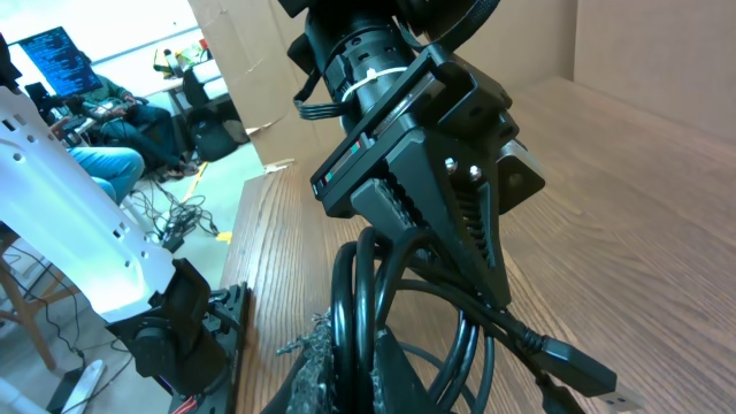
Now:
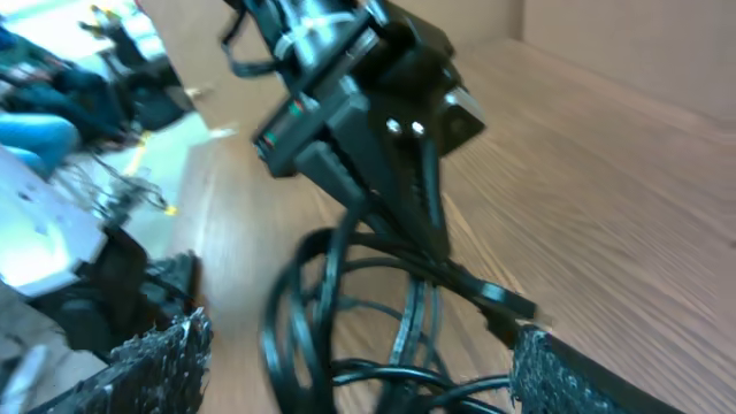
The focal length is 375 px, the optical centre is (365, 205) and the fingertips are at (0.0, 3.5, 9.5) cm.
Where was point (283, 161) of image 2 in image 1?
[339, 200]
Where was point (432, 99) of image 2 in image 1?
[489, 144]
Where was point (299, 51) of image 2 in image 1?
[361, 97]
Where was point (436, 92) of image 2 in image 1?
[492, 137]
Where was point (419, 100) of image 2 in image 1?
[476, 144]
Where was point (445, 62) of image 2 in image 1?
[501, 109]
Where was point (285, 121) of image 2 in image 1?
[344, 161]
